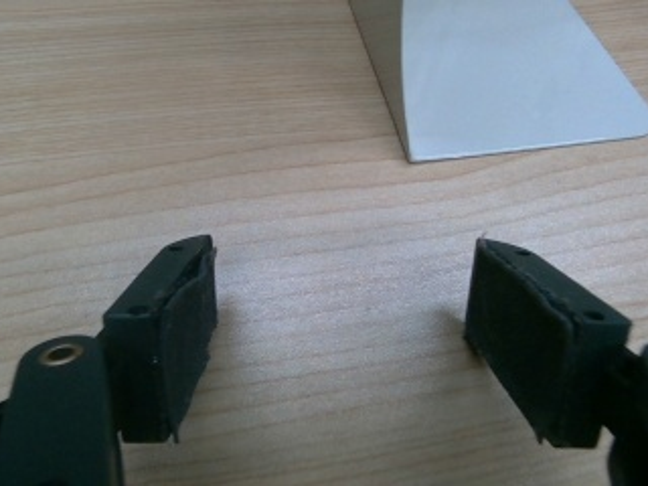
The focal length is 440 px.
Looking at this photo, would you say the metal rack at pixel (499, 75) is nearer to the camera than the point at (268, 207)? No
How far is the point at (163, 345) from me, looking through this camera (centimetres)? 6.4 centimetres
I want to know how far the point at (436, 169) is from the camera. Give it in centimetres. 13.2 centimetres
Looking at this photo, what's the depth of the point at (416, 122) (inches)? 5.6 inches
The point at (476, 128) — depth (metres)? 0.142 metres
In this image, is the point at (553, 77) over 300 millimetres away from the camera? No
